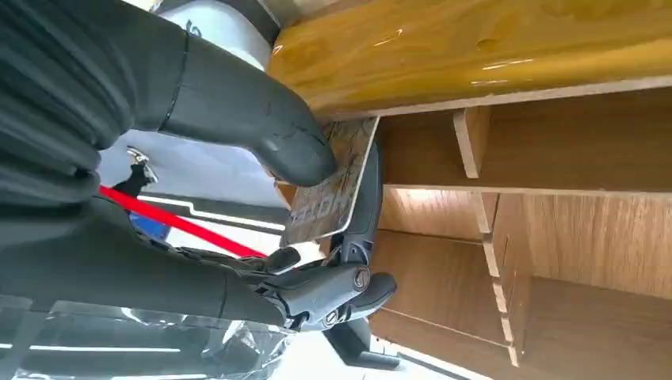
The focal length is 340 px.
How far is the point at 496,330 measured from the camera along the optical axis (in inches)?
8.83
